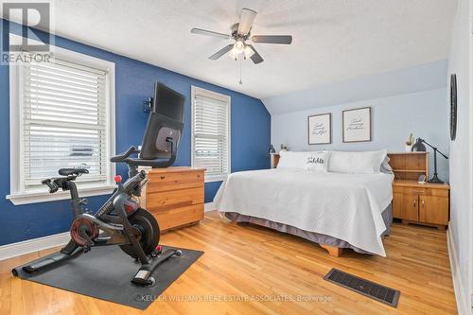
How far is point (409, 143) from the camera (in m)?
3.512
